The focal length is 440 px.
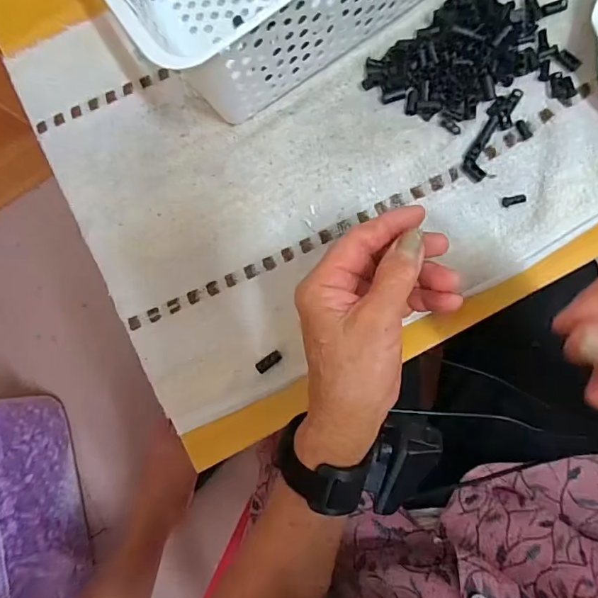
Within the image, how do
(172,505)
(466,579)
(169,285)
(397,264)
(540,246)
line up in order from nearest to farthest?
(397,264) → (466,579) → (540,246) → (169,285) → (172,505)

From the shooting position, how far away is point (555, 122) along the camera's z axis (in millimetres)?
339

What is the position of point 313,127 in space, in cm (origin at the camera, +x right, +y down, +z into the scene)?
(1.2, -14.3, 36.5)

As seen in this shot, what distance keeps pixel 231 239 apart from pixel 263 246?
28 mm

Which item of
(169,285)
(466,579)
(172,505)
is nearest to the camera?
(466,579)

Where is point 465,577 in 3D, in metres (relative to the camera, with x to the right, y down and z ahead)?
(0.105, 0.176, 0.288)

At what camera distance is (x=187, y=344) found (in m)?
0.37

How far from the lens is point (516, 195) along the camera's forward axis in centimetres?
33.5

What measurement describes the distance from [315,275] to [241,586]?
0.21 meters

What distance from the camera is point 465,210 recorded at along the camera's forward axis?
13.60 inches

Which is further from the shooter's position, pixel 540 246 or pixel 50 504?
pixel 50 504

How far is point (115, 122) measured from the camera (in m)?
0.39

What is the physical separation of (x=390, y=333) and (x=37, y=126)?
1.209ft

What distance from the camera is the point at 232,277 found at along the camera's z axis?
1.204 feet

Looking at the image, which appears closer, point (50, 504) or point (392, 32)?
point (392, 32)

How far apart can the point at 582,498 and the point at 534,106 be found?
320 mm

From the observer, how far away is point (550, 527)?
35.3cm

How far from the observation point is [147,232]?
1.230ft

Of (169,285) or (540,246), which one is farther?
(169,285)

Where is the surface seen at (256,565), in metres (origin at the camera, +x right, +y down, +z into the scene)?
(-0.028, 0.172, 0.296)

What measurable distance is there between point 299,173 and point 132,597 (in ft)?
2.06

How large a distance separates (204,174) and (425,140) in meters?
0.18

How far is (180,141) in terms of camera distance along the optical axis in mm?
379
